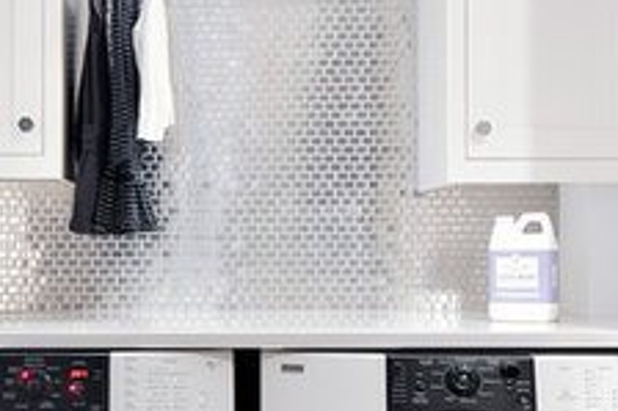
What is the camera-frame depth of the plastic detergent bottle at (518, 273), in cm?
265.8
